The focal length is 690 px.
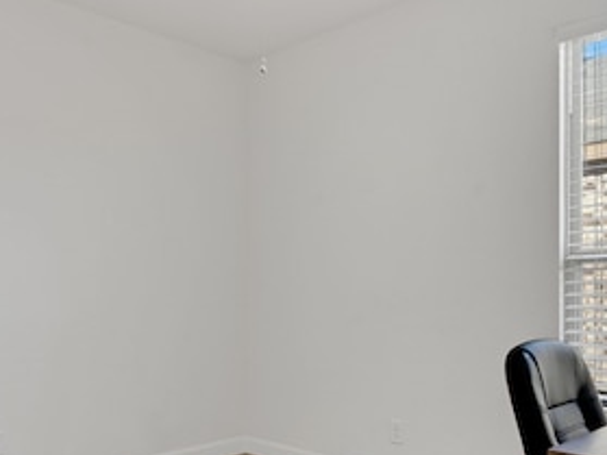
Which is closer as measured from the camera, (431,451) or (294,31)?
(431,451)

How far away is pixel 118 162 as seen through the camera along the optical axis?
13.4 feet

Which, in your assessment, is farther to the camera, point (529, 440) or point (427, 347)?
point (427, 347)

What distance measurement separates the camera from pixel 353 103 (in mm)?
4199

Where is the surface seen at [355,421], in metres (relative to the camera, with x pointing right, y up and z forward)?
(0.30, -1.15, 4.03)

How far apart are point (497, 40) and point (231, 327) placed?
2.42 metres

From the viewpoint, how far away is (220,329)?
460 centimetres

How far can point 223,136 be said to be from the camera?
4728 mm

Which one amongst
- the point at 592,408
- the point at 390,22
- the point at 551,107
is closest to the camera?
the point at 592,408

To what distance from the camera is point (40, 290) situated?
3.66 meters

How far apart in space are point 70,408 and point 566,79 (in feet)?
10.0

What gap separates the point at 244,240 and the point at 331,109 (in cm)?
111

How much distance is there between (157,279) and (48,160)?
0.98 m

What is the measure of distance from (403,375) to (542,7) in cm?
198

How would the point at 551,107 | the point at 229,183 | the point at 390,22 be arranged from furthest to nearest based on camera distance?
the point at 229,183 → the point at 390,22 → the point at 551,107

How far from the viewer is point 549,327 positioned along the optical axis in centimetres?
327

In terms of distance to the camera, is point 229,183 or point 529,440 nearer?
point 529,440

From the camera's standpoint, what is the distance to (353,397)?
160 inches

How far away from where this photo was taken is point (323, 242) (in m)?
4.30

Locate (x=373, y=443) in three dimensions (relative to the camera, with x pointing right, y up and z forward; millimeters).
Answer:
(398, -1249, 3921)

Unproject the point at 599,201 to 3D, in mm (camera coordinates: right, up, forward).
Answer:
(1336, 108, 3233)

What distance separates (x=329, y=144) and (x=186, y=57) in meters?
1.10

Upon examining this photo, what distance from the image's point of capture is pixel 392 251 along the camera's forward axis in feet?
12.9
